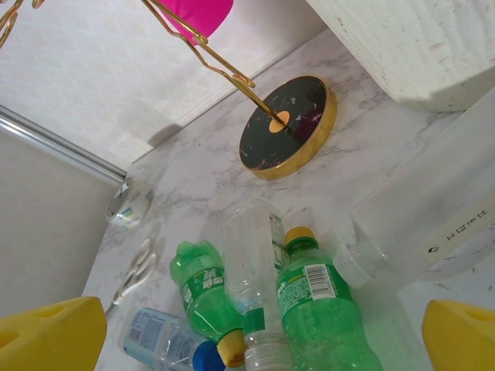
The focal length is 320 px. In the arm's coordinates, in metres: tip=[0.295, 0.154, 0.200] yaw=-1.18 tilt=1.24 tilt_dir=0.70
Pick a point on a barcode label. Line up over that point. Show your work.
Barcode label: at (319, 282)
Spot straight below the gripper: below the picture
Gap right in the picture ≈ -0.061 m
Gap up in the picture ≈ 0.070 m
Picture right, in the arm's axes = (cos(yaw), sin(yaw)) = (cos(-1.18), sin(-1.18)) = (0.381, -0.925)
Picture up, in the arm's axes = (-sin(yaw), cos(yaw)) = (0.925, 0.381)
Move = gap right × picture right + gap up × picture up = -0.061 × (0.381, -0.925) + 0.070 × (0.925, 0.381) = (0.042, 0.083) m
New position = tip + move = (0.295, 0.154) + (0.042, 0.083) = (0.337, 0.237) m
Length of the move = √(0.042² + 0.083²) = 0.093 m
Lined up before moving (within 0.02 m)? 0.093 ≥ 0.02, so no
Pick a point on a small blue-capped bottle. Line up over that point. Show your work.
Small blue-capped bottle: at (164, 345)
Spot straight below the gripper: below the picture
Gap right in the picture ≈ -0.253 m
Gap up in the picture ≈ 0.057 m
Picture right, in the arm's axes = (cos(yaw), sin(yaw)) = (cos(-1.18), sin(-1.18)) = (0.381, -0.925)
Picture up, in the arm's axes = (-sin(yaw), cos(yaw)) = (0.925, 0.381)
Move = gap right × picture right + gap up × picture up = -0.253 × (0.381, -0.925) + 0.057 × (0.925, 0.381) = (-0.044, 0.256) m
New position = tip + move = (0.295, 0.154) + (-0.044, 0.256) = (0.251, 0.410) m
Length of the move = √((-0.044)² + 0.256²) = 0.260 m
Lined up before moving (within 0.02 m)? 0.260 ≥ 0.02, so no
